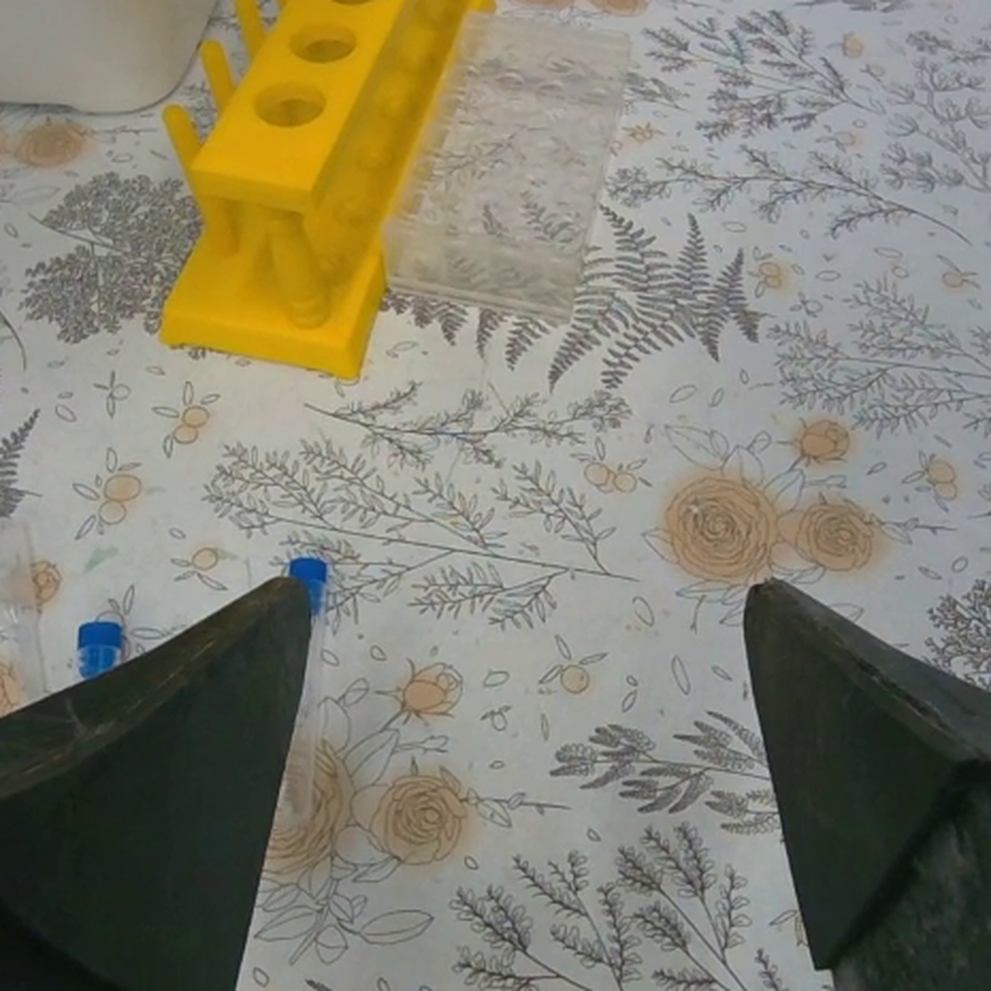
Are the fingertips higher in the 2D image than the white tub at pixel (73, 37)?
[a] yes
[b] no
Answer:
[b] no
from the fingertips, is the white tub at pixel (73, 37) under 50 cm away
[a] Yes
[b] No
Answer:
[a] Yes
